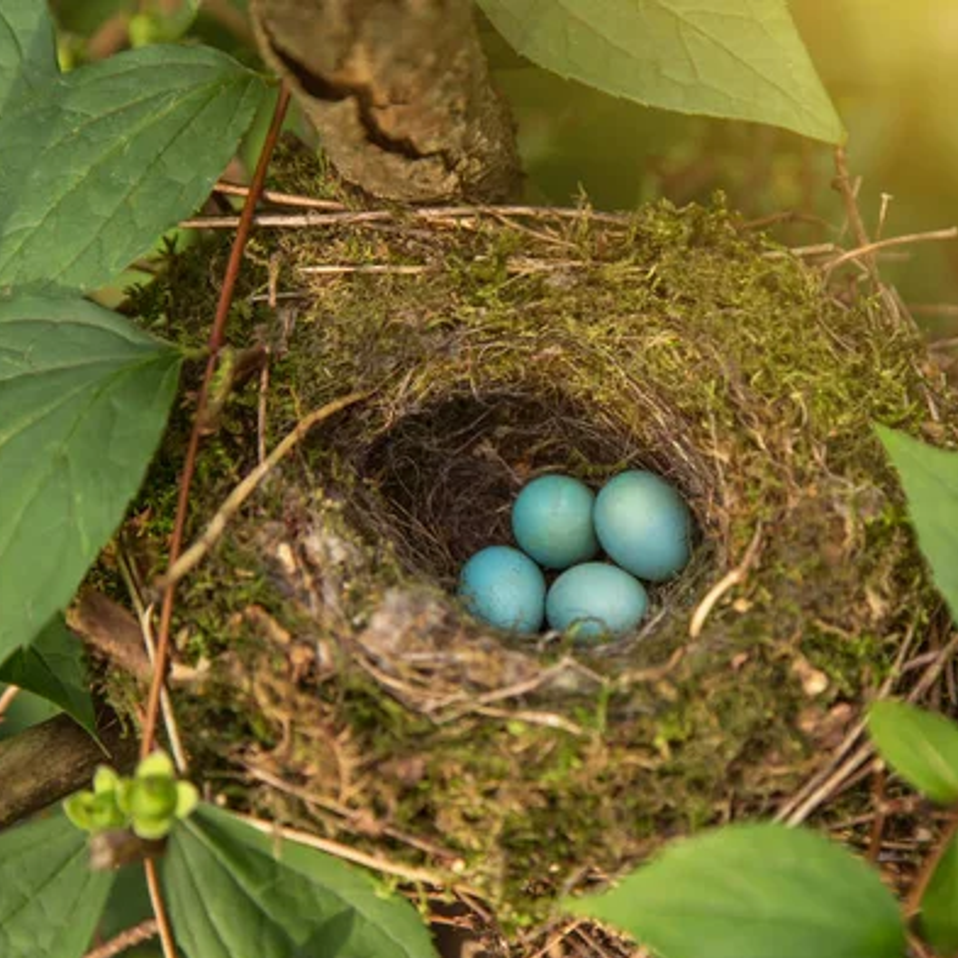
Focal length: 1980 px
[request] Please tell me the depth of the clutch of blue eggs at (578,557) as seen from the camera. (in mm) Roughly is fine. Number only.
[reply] 462
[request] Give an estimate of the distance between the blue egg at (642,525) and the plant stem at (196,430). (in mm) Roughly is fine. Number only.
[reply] 111
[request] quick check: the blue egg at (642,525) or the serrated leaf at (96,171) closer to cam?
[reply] serrated leaf
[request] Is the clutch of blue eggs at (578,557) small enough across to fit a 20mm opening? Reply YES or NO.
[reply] NO.
